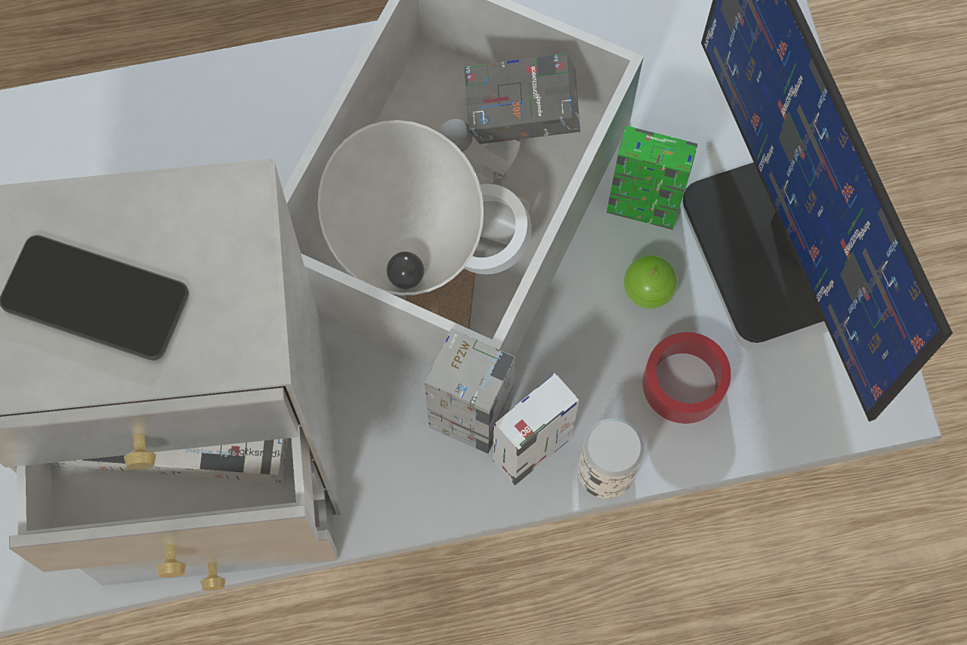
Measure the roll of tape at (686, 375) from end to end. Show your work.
Physical size ~ 10.7 cm
Edges: (665, 418), (706, 336)
Size in the image = sqrt((706 - 665)**2 + (418 - 336)**2) = 92 px
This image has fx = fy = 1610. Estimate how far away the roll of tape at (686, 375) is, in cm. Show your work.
Depth = focal length * physical size / size in the image = 1610 * 10.7 / 92 = 187.2 cm
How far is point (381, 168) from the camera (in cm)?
185.7
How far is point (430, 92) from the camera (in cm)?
204.2
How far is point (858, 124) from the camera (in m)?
2.854
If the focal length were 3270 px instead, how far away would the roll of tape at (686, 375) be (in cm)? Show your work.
Depth = focal length * physical size / size in the image = 3270 * 10.7 / 92 = 380.3 cm
